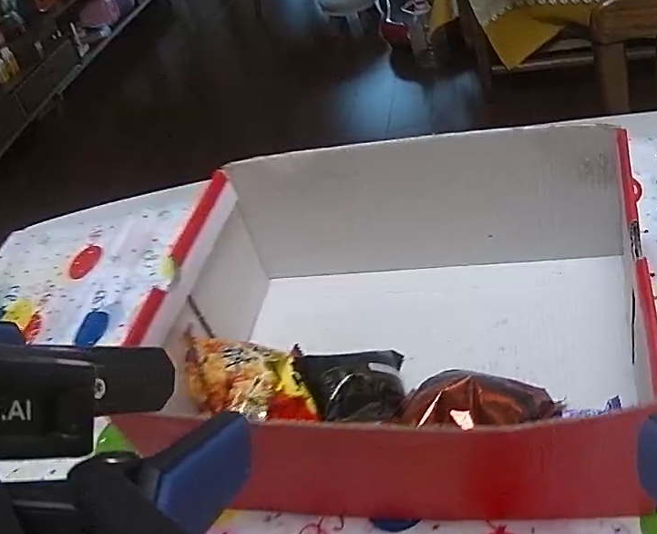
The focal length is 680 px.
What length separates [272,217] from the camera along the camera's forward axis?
489 millimetres

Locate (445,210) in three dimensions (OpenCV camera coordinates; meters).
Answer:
(0.078, -0.038, 0.452)

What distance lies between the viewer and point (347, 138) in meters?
2.184

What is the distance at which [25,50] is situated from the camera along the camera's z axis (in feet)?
9.530

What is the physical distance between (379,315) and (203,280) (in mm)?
123

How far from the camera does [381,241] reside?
481 millimetres

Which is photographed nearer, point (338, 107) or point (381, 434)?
point (381, 434)

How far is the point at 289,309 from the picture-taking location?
0.501 metres

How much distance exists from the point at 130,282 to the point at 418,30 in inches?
77.12

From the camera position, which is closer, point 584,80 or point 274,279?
point 274,279

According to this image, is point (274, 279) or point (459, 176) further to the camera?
point (274, 279)

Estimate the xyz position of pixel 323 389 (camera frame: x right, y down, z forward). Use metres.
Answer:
(-0.004, 0.069, 0.383)

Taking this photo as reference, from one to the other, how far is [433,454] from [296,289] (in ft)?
0.834

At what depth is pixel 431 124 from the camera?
2109 millimetres

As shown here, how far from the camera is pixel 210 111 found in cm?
264.8

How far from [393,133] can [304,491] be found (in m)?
1.885

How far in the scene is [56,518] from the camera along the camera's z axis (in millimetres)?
84

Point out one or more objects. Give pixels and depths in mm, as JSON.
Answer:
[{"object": "shiny red-brown packet", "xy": [477, 399], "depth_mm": 330}, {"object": "black packet", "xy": [358, 390], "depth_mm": 383}, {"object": "red-and-white cardboard box", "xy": [445, 472], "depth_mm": 290}, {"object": "yellow-orange snack bag", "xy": [235, 367], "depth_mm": 373}]
